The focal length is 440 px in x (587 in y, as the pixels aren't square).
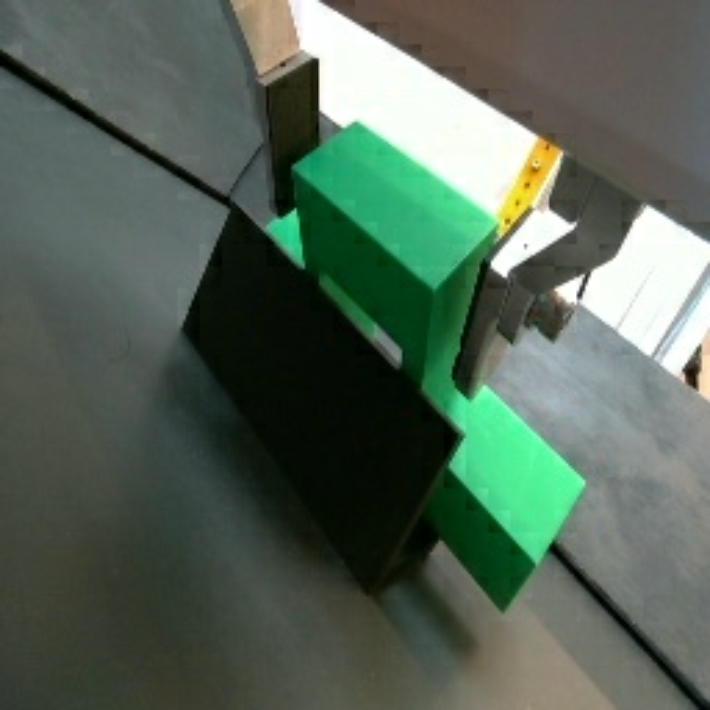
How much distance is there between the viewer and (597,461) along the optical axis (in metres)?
0.351

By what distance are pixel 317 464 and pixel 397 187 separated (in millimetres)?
74

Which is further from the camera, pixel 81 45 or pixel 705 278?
pixel 705 278

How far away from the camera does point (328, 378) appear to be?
0.499 ft

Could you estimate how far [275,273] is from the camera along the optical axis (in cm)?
16.8

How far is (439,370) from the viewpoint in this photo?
0.143m

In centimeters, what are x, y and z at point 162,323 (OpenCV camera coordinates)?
(-7.9, -1.1, 18.5)

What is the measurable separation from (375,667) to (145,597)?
0.062m

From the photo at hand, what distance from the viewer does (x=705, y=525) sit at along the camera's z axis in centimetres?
32.6

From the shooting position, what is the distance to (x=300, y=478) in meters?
0.154

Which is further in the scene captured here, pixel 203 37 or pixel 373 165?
pixel 203 37

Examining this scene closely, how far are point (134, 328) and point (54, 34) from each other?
1.008 feet

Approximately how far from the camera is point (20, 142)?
0.765ft

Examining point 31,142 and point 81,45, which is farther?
point 81,45

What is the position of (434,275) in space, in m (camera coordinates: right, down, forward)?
(0.023, -0.017, 0.117)

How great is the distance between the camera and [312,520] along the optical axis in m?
0.148

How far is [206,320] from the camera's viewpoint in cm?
18.5

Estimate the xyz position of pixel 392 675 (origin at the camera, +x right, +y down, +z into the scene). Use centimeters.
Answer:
(1.3, 6.5, 11.8)

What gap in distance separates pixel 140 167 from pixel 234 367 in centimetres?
27.3

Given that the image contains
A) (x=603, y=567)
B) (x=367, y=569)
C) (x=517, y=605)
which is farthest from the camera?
(x=603, y=567)

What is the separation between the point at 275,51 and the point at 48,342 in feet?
0.315

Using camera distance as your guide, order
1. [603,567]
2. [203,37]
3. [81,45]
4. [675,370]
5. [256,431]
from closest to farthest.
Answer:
1. [256,431]
2. [603,567]
3. [81,45]
4. [675,370]
5. [203,37]
